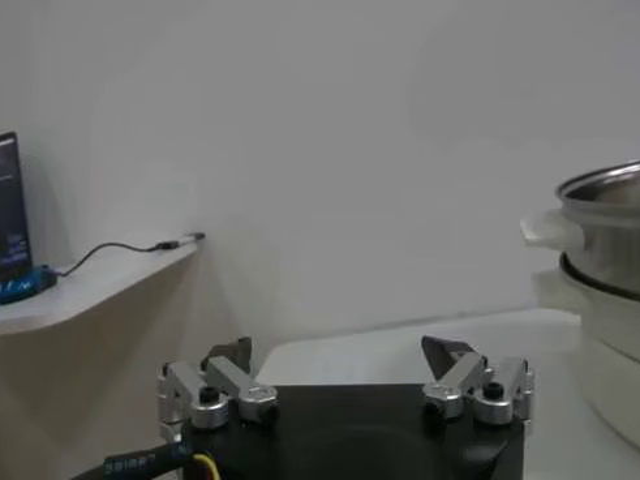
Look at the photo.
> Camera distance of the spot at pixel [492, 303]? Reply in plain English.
It's 69.1 centimetres away.
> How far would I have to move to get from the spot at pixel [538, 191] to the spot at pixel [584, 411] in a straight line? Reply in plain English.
The distance is about 33.3 centimetres.
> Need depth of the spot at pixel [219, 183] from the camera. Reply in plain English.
It's roughly 73.3 centimetres from the lens.
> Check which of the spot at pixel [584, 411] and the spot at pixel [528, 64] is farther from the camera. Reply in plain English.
Probably the spot at pixel [528, 64].
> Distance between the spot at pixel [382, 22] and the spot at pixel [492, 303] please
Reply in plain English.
roughly 46.6 centimetres
